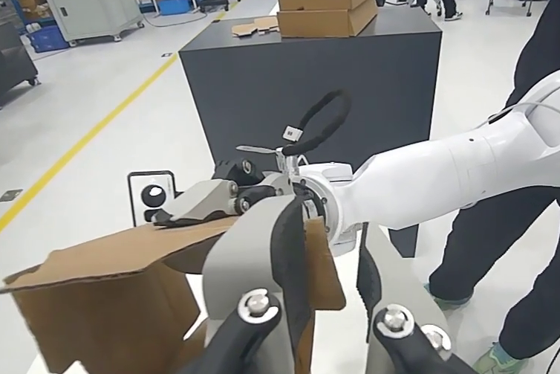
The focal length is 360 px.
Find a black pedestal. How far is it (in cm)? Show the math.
Position in the image: (253, 88)
Edges: (194, 101), (435, 83)
Apparent size = √((435 − 194)² + (101 − 83)²) = 242 px
Actual size ≈ 71.1 cm
Distance from the camera = focal length × actual size ÷ apparent size = 360 × 71.1 ÷ 242 = 105.8 cm
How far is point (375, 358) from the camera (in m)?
0.09
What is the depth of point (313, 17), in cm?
93.3
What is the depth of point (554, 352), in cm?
119.3
